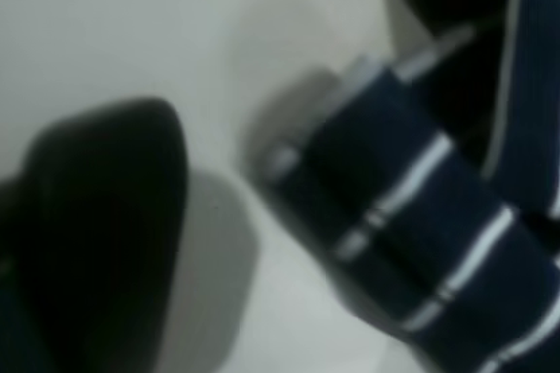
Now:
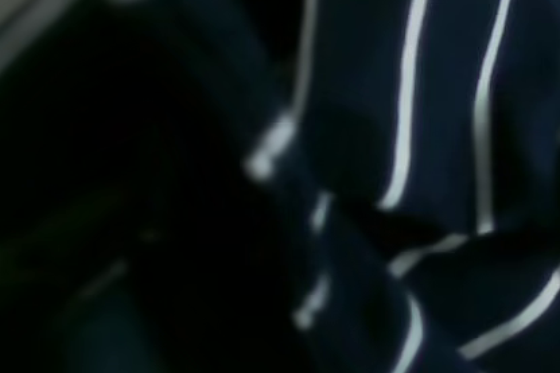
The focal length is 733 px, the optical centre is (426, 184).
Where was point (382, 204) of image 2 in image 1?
[551, 213]
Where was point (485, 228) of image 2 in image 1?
out of view
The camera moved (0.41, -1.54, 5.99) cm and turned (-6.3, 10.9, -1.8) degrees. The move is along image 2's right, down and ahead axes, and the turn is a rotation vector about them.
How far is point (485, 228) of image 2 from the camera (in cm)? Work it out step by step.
Match in image 1: out of view, so can't triangulate
Depth ≈ 16.1 cm
